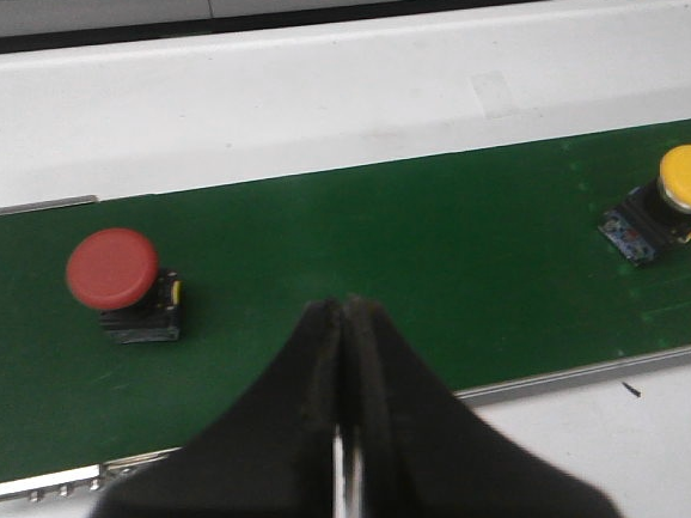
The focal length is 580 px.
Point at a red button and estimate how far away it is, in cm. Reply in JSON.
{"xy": [112, 268], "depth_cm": 26.5}
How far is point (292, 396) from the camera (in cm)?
8.0
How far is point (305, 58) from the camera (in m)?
0.498
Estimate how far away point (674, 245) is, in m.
0.355
